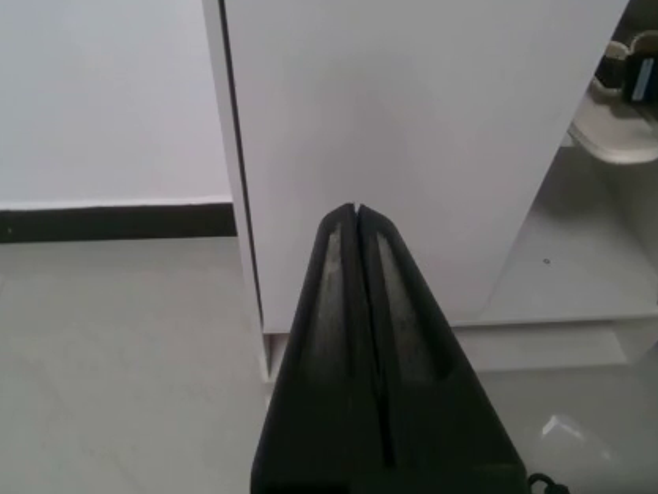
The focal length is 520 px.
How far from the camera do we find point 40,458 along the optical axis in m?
0.61

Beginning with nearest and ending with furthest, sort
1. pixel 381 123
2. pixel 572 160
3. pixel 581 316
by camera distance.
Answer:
1. pixel 381 123
2. pixel 581 316
3. pixel 572 160

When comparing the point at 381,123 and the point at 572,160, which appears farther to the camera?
the point at 572,160

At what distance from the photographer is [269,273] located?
476 mm

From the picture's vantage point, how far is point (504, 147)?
38.6 cm

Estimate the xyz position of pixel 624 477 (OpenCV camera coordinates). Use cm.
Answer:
(36.1, 28.3, 63.9)

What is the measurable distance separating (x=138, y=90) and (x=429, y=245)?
400 millimetres

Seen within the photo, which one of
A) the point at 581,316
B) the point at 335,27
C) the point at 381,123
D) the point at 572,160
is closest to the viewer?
the point at 335,27

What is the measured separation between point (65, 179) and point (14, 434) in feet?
1.11

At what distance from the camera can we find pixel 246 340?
71.4 centimetres

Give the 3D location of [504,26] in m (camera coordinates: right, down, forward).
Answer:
(0.104, -0.132, 0.310)

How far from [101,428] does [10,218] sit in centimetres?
33.9

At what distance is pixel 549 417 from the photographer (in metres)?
0.68

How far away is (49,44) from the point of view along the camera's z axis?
0.56 metres

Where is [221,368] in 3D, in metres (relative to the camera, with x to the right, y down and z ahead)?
(-0.146, 0.163, 0.690)

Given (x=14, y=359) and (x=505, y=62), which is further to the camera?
(x=14, y=359)

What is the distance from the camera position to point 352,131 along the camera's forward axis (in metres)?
0.36

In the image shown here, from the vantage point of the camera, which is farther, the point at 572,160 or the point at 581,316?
the point at 572,160

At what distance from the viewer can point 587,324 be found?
736 mm

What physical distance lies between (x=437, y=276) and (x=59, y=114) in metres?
0.50

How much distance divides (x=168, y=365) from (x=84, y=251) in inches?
9.43

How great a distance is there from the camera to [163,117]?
0.64 meters

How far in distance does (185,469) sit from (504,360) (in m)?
0.44
